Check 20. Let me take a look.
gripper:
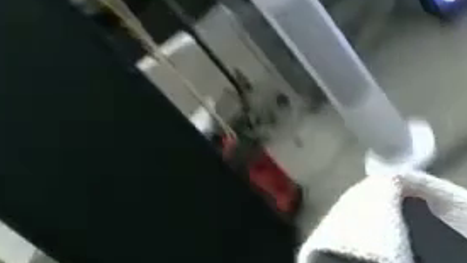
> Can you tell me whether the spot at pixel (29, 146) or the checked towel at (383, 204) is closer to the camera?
Going with the checked towel at (383, 204).
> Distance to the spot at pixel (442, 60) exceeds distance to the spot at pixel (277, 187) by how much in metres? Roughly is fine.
The spot at pixel (442, 60) is farther by 0.4 m.
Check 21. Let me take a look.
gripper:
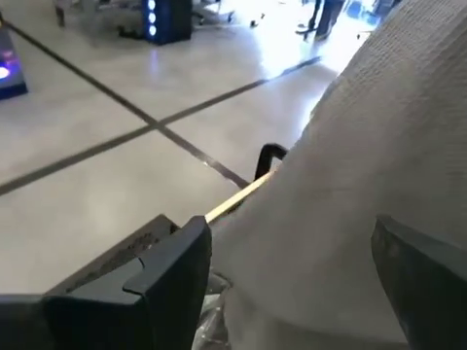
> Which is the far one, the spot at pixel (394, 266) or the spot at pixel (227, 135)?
The spot at pixel (227, 135) lies farther out.
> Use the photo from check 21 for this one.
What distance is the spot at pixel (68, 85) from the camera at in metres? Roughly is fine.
The camera is 2.7 m from the spot at pixel (68, 85).
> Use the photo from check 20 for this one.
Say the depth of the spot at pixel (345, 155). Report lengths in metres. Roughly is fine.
2.5 m.
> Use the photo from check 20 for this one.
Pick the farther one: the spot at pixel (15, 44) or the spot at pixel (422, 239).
The spot at pixel (15, 44) is further away.
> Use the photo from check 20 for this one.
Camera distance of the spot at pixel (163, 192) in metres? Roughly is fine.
It's about 1.7 m away.
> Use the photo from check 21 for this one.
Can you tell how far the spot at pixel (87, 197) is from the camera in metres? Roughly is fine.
Roughly 1.8 m.
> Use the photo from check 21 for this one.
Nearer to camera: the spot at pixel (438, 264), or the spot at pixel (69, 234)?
Going with the spot at pixel (438, 264).
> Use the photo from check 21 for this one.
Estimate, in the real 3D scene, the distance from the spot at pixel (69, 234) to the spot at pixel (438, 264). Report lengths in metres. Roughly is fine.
About 1.8 m, straight-line.
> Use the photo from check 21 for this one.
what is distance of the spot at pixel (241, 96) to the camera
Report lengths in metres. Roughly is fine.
Roughly 3.1 m from the viewpoint.
